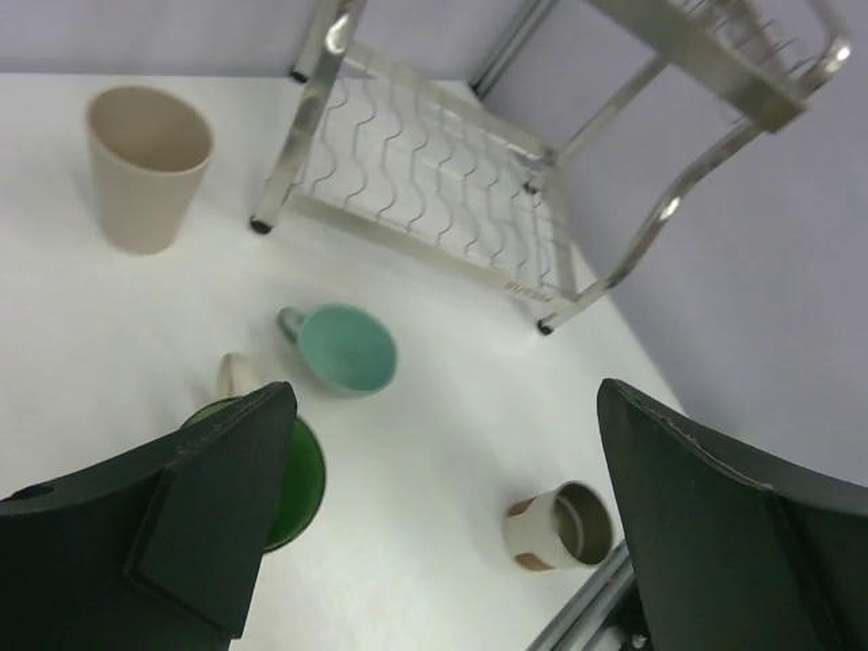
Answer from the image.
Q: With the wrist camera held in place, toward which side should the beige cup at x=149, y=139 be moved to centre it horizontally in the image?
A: Right
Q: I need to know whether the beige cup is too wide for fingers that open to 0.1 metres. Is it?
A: No
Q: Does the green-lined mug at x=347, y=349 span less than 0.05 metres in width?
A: No
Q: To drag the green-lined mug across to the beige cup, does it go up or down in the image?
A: Up
